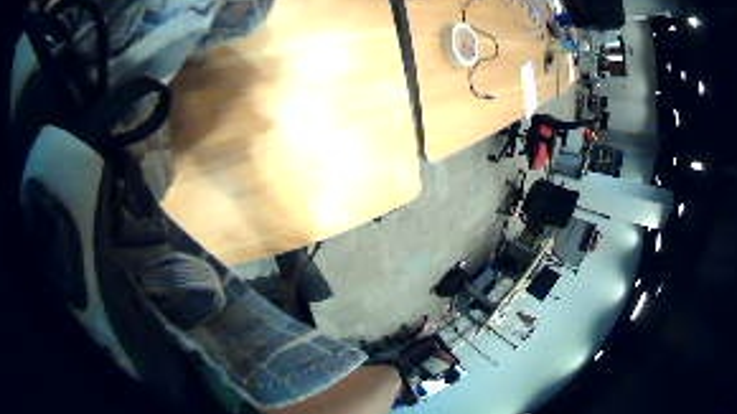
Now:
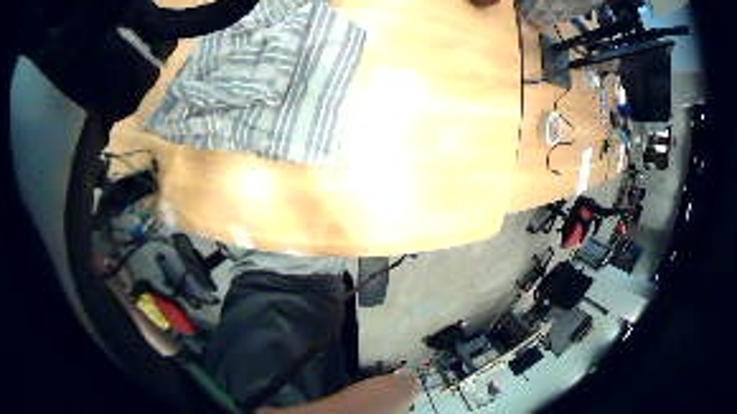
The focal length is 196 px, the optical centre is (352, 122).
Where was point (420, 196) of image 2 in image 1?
[275, 182]
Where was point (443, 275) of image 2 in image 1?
[417, 225]
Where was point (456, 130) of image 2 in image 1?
[294, 80]
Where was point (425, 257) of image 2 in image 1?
[389, 218]
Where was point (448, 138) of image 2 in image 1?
[284, 94]
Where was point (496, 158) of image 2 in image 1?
[380, 99]
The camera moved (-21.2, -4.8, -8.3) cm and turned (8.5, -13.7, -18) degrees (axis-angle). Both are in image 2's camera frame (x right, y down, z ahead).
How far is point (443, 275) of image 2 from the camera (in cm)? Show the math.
In image 1: (417, 225)
Lens distortion: too large to triangulate
Depth by eye: about 118.3 cm
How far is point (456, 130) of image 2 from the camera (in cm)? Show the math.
In image 1: (294, 80)
Lens distortion: too large to triangulate
Depth by eye: about 37.2 cm
